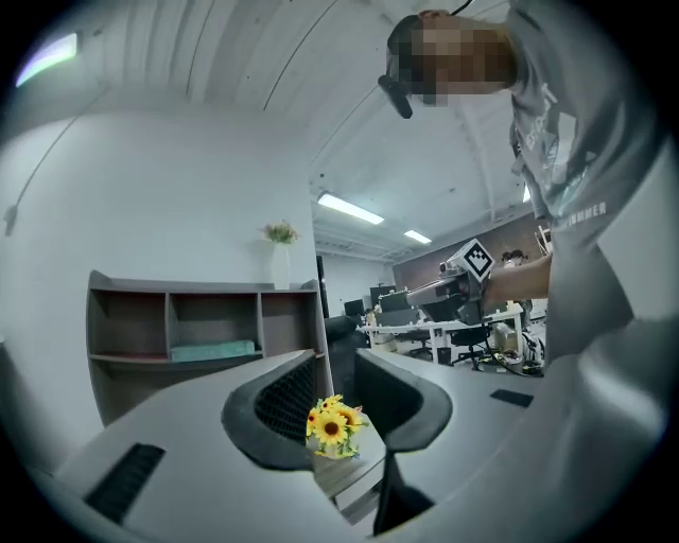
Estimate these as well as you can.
Question: From the camera, how far is the spot at pixel column 247, row 337? Reply in plain English.
Answer: It's 0.514 m away.

